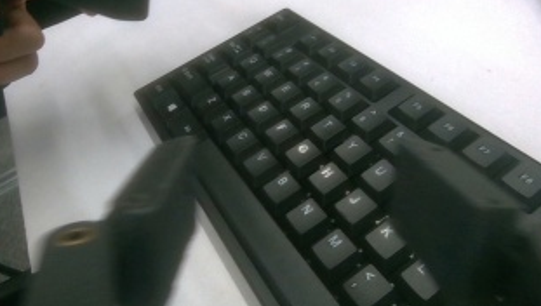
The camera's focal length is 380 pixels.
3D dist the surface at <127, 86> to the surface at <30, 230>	119 millimetres
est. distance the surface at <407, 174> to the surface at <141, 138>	188 millimetres
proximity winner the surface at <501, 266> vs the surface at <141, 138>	the surface at <501, 266>
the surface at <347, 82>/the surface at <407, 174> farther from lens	the surface at <347, 82>
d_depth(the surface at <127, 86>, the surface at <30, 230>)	69 millimetres
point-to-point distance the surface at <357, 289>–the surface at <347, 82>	116 millimetres
